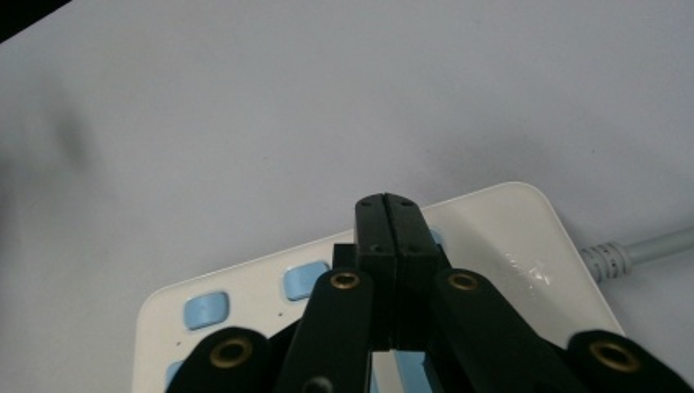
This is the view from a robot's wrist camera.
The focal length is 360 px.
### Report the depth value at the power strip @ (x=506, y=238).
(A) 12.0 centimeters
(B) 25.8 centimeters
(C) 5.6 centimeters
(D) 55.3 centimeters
A

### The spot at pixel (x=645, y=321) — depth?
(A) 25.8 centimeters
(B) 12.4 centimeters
B

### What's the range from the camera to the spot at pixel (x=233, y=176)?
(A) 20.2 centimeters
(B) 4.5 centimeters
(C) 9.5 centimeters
A

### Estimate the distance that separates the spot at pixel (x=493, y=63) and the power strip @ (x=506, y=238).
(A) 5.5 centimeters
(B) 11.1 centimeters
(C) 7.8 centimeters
B

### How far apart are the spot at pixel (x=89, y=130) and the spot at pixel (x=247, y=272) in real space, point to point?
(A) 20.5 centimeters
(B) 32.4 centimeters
A

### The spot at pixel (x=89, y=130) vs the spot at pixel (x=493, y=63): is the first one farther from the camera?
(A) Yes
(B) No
A

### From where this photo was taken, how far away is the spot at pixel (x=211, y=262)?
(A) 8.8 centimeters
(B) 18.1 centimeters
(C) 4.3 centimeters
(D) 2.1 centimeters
B

